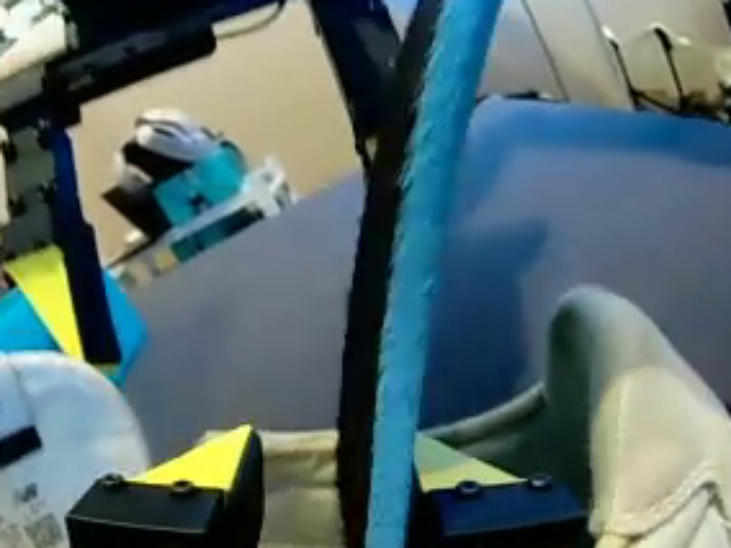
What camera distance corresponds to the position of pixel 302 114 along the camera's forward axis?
2234 mm

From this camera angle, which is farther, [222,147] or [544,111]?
[222,147]

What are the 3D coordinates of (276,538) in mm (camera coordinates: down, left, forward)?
(81, 25, 150)

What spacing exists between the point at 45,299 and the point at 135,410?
1.256 ft

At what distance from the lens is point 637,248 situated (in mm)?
322

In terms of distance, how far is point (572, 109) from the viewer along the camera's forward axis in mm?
655

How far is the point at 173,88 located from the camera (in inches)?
86.45

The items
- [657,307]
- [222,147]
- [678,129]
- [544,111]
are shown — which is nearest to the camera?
[657,307]

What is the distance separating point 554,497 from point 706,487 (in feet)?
0.10

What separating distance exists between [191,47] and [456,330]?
25.1 centimetres

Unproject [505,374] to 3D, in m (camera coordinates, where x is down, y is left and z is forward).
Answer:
(0.055, -0.076, 0.287)

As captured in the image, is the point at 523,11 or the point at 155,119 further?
the point at 523,11

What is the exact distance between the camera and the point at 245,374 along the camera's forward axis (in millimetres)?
439

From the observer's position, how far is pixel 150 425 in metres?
0.43

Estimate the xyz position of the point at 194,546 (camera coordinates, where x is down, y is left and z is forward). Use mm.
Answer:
(41, 25, 72)

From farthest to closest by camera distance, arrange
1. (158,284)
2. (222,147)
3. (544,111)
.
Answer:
(222,147) > (158,284) > (544,111)

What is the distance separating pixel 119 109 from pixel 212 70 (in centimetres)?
49.0

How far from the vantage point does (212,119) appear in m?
2.25

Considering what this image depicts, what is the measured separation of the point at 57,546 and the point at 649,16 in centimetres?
250.0

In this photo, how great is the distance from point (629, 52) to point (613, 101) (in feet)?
0.81

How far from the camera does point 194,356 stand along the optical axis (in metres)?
0.53

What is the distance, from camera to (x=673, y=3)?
6.206 feet

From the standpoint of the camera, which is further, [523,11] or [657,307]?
[523,11]
